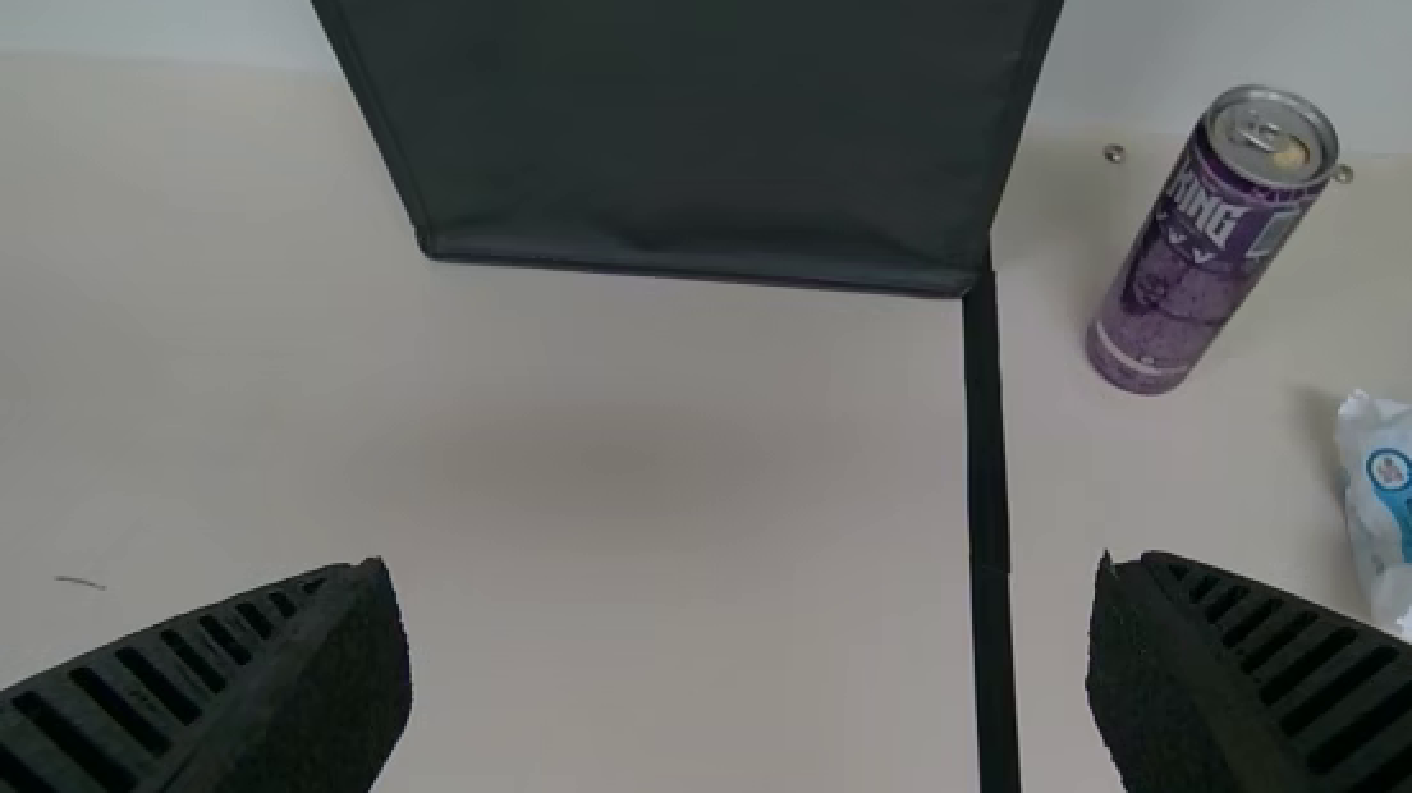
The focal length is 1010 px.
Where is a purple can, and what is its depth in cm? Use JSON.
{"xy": [1259, 157], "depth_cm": 39.8}
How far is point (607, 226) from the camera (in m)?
0.507
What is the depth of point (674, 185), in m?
0.480
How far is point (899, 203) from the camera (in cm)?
48.5
